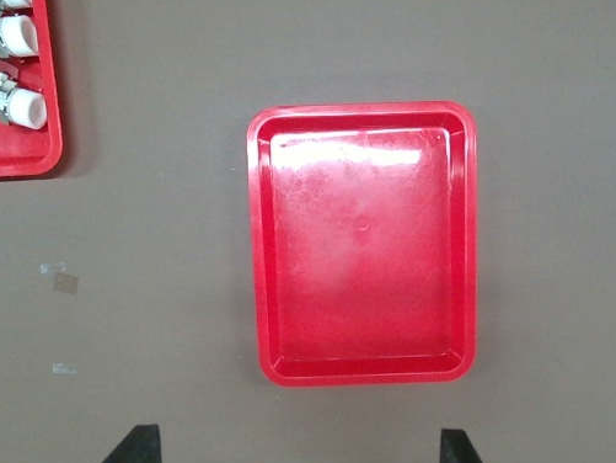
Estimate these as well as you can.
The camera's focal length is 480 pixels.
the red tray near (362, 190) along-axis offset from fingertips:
0.429 m
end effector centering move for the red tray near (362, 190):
right 0.046 m, then up 0.102 m
